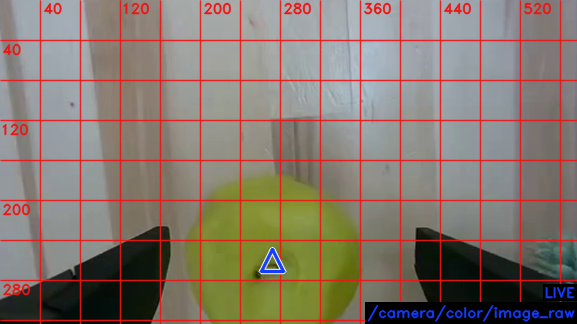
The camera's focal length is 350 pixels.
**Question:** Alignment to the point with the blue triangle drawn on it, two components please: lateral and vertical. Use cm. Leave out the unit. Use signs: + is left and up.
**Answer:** 0.6, -1.5

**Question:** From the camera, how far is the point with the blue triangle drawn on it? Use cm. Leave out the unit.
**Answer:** 12.6

